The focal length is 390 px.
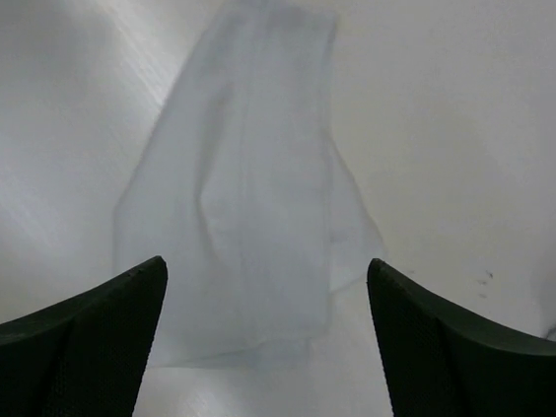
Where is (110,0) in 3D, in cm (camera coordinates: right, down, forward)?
(-13.0, -16.2, 30.3)

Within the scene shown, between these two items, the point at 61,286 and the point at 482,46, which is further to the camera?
the point at 482,46

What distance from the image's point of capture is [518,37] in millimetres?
366

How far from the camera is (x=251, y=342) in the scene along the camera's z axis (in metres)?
0.347

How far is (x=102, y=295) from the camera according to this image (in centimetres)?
10.2

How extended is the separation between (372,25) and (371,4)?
0.057 feet

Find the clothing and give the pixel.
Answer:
[242, 219]

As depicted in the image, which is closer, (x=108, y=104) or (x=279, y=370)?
(x=108, y=104)

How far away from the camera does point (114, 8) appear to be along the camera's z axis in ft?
0.996

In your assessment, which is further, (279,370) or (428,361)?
(279,370)

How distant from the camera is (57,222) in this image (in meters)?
0.310

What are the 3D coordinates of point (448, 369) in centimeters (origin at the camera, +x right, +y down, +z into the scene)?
(3.5, 3.3, 7.7)

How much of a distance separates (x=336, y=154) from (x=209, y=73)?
128mm

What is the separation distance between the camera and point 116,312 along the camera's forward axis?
4.16 inches

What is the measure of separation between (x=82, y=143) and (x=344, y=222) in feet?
0.754

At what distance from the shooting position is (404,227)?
14.27 inches

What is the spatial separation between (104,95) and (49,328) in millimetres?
271

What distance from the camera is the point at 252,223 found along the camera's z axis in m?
0.338
